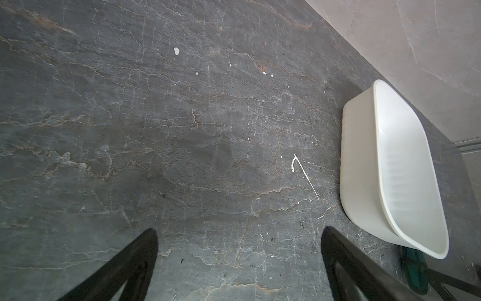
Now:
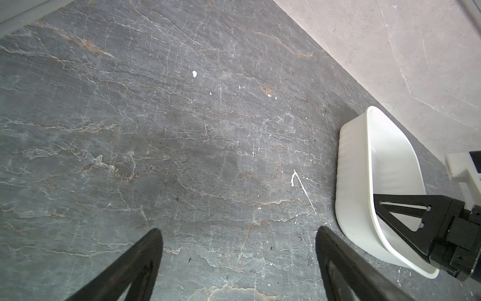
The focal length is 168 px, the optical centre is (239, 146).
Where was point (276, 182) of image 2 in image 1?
[275, 169]
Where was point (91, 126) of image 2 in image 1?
[52, 119]
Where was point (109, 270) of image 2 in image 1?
on the gripper
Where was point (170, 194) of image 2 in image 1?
[156, 191]
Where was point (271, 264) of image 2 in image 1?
[272, 256]
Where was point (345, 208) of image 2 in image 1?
[351, 194]
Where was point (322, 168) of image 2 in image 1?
[325, 150]
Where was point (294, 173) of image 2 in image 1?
[295, 157]
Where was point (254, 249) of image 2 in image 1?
[254, 242]
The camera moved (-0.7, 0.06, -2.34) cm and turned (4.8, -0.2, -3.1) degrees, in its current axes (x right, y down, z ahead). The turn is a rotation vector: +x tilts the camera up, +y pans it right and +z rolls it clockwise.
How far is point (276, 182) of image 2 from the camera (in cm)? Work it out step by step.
Same point in image 1: (275, 169)
Lens distortion: small
Without the rotation = (275, 169) rotated by (-4.8, 0.2, 3.1) degrees = (274, 186)
Disparity in y = 186 - 182 = 4 px, too small to triangulate
Estimated depth ≈ 23.9 cm
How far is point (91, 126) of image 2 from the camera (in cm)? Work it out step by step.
Same point in image 1: (52, 119)
Lens distortion: small
Without the rotation = (52, 119) rotated by (-4.8, 0.2, 3.1) degrees = (57, 123)
Disparity in x = 57 - 91 = -34 px
Pixels from centre = 57 - 239 = -182 px
Depth = (focal length * move right - pixels from centre * move ahead) / disparity = (168 * (-0.7) - (-182) * (-2.34)) / (-34) = (-117.6 - 425.88) / (-34) = -543.48 / (-34) = 16.0 cm
